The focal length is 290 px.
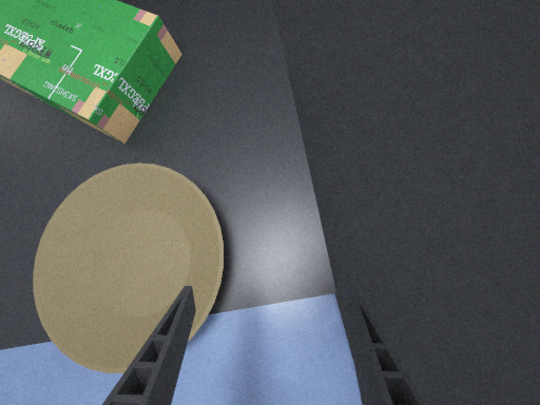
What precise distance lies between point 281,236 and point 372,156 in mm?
916

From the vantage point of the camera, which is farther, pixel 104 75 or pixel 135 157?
pixel 135 157

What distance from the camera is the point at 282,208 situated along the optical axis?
223 mm

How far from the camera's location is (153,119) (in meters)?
0.258

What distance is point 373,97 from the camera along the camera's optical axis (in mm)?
1089

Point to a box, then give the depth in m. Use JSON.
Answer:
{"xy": [87, 58], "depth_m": 0.227}

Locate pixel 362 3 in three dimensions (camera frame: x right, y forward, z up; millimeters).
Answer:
(376, 1189, 811)

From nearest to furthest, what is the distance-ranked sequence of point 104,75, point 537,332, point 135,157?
point 104,75, point 135,157, point 537,332

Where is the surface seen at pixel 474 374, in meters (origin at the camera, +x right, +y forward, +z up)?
(0.595, 0.850, -0.503)

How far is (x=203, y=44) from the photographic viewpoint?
10.56 inches

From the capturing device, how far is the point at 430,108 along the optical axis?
1.049 meters

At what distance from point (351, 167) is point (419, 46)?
545 millimetres

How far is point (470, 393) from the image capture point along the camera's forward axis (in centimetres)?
84.1

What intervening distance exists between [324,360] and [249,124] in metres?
0.185

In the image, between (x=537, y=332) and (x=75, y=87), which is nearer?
(x=75, y=87)

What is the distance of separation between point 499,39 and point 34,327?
149.9 centimetres

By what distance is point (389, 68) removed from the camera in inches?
43.59

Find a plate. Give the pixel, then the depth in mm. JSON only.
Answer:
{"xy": [124, 263], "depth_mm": 227}

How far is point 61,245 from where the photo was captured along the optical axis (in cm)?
22.4
